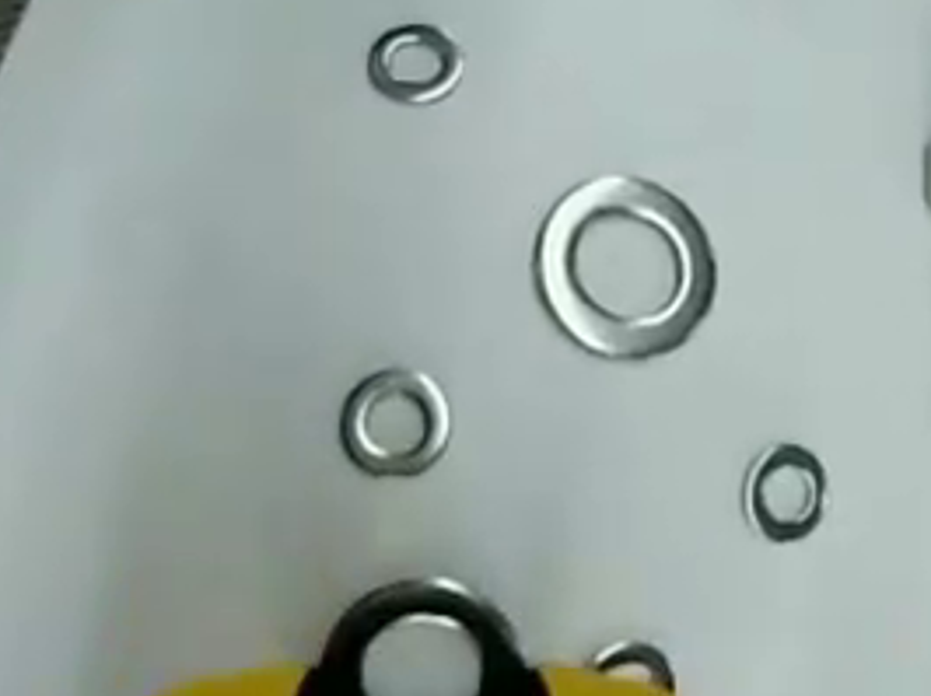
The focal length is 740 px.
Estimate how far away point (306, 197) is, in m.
0.145
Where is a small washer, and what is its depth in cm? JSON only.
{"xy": [418, 36], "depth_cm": 15.2}
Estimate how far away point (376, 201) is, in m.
0.145
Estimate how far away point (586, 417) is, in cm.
13.5
